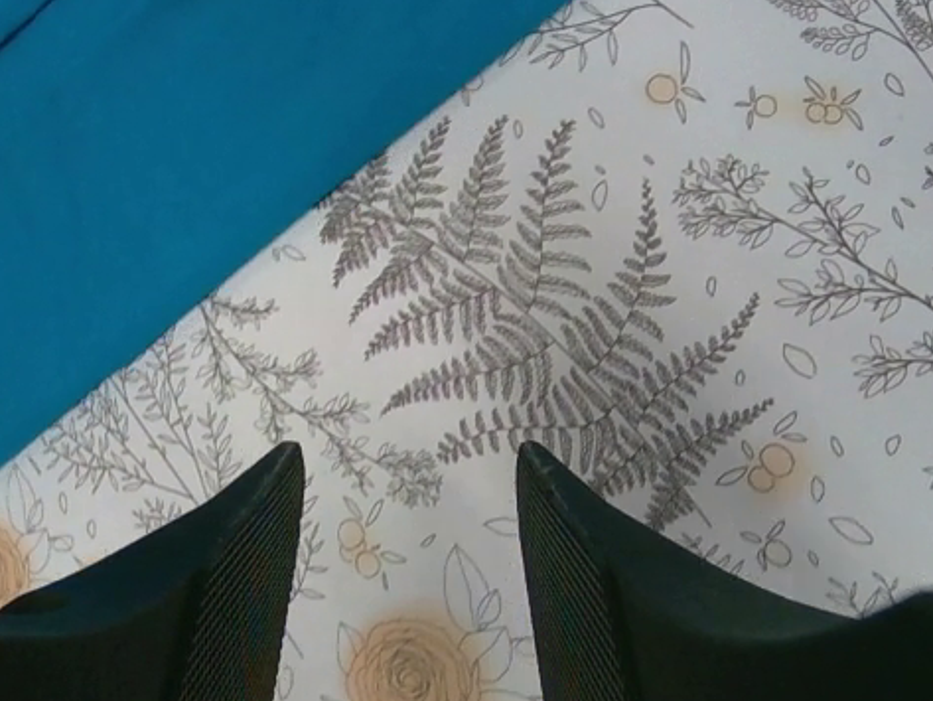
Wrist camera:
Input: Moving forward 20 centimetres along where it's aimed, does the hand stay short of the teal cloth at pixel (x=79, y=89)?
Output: nope
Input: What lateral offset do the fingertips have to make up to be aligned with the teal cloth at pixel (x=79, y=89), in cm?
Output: 12.0 to the left
